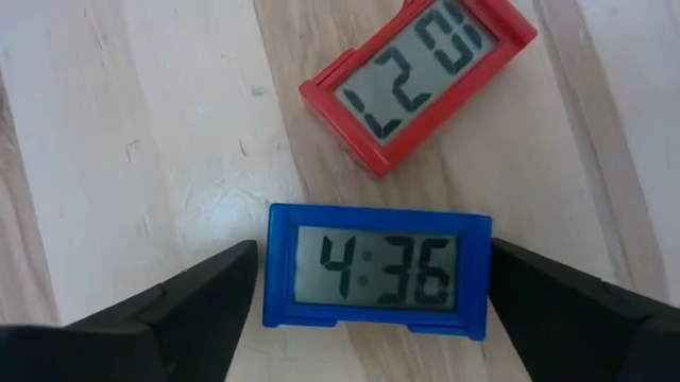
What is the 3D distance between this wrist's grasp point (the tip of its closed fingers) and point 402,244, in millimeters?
14

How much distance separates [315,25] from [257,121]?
0.123ft

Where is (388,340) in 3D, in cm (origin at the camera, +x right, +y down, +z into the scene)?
(1.5, 4.8, 11.2)

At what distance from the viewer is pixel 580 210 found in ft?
0.370

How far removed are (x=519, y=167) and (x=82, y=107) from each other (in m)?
0.148

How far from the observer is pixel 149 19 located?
0.116 m

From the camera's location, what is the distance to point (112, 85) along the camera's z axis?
11.5 cm

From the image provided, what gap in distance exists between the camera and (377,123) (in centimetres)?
10.1

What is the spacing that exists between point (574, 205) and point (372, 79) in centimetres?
7.8

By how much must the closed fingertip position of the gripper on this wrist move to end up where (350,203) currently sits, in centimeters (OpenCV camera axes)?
(-0.8, -1.6, 0.4)

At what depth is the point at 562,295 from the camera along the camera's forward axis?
2.87 inches

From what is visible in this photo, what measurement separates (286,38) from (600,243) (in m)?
0.125

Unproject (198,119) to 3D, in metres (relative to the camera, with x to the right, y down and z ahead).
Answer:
(-0.048, -0.025, 0.115)

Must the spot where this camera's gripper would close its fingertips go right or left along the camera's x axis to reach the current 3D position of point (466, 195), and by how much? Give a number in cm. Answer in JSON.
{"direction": "right", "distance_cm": 3.1}

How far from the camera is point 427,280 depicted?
0.322 ft

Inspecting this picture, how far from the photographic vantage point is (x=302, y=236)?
0.325 feet

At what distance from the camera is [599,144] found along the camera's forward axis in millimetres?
113

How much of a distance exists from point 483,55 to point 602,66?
46 millimetres

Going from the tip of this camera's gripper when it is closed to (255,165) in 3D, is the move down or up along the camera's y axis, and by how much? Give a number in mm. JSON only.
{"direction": "up", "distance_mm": 29}

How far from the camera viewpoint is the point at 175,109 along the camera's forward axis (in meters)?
0.115

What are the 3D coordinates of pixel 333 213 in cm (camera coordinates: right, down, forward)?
(-0.3, 0.5, 9.9)

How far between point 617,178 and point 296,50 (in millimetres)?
115
